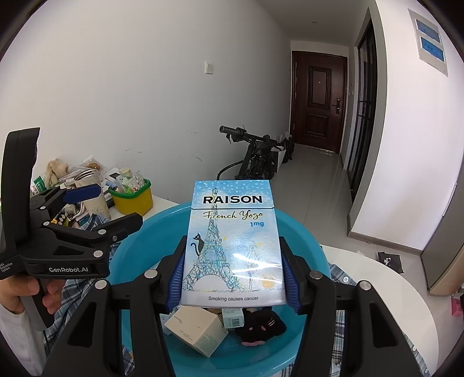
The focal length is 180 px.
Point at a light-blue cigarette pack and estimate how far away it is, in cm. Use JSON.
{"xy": [232, 244], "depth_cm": 9.9}
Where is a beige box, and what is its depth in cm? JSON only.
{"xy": [196, 331], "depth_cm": 17.3}
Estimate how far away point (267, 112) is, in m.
2.281
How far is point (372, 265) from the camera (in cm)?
30.9
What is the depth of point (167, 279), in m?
0.073
